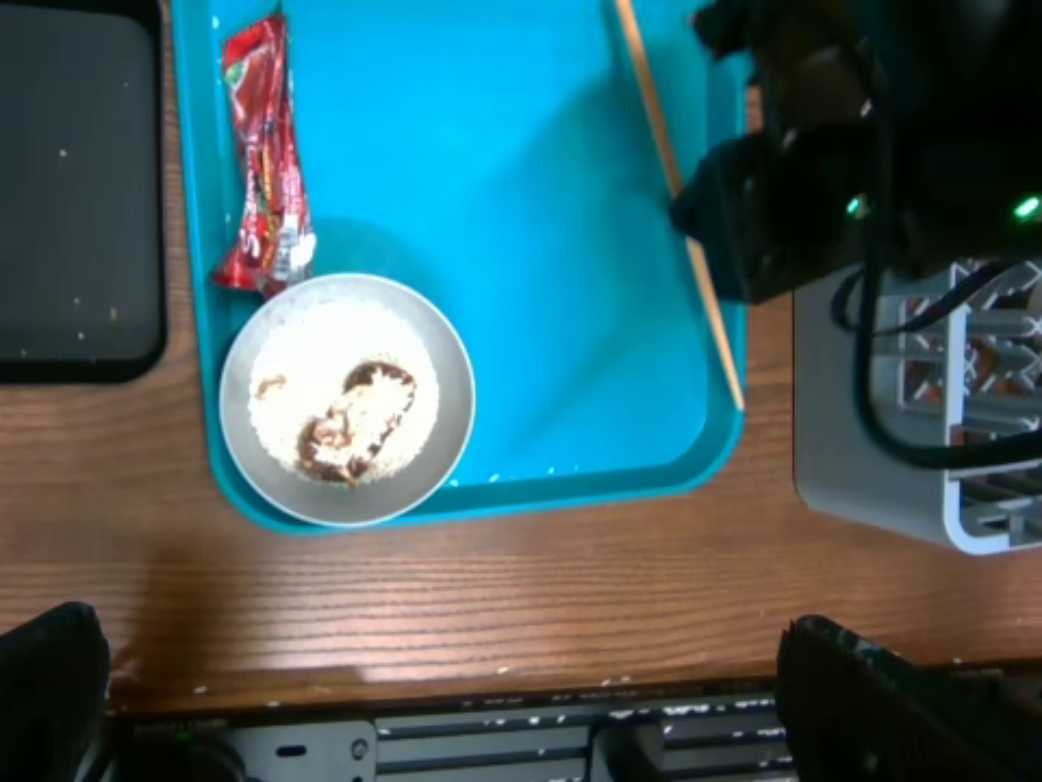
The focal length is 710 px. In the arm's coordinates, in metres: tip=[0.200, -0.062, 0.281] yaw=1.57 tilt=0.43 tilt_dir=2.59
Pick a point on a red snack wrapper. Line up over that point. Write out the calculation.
Red snack wrapper: at (265, 261)
Going straight down, the gripper lands at: (320, 413)
Offset right in the picture ≈ -0.025 m
Offset up in the picture ≈ 0.073 m
Picture right, in the arm's axes = (cos(yaw), sin(yaw)) = (cos(1.57), sin(1.57)) = (0.001, 1.000)
Picture up, in the arm's axes = (-sin(yaw), cos(yaw)) = (-1.000, 0.001)
Move = offset right × picture right + offset up × picture up = -0.025 × (0.001, 1.000) + 0.073 × (-1.000, 0.001) = (-0.073, -0.025) m
Target = tip + move = (0.200, -0.062) + (-0.073, -0.025) = (0.127, -0.087) m
Length of the move = √((-0.073)² + (-0.025)²) = 0.077 m
Already lined up (within 0.02 m)? 0.077 ≥ 0.02, so no
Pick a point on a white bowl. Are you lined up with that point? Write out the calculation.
White bowl: at (324, 502)
Going straight down, the gripper lands at: (320, 413)
Offset right in the picture ≈ 0.001 m
Offset up in the picture ≈ -0.043 m
Picture right, in the arm's axes = (cos(yaw), sin(yaw)) = (cos(1.57), sin(1.57)) = (0.001, 1.000)
Picture up, in the arm's axes = (-sin(yaw), cos(yaw)) = (-1.000, 0.001)
Move = offset right × picture right + offset up × picture up = 0.001 × (0.001, 1.000) + (-0.043) × (-1.000, 0.001) = (0.043, 0.001) m
Target = tip + move = (0.200, -0.062) + (0.043, 0.001) = (0.243, -0.061) m
Length of the move = √(0.043² + 0.001²) = 0.043 m
Lined up (within 0.02 m)? 0.043 ≥ 0.02, so no
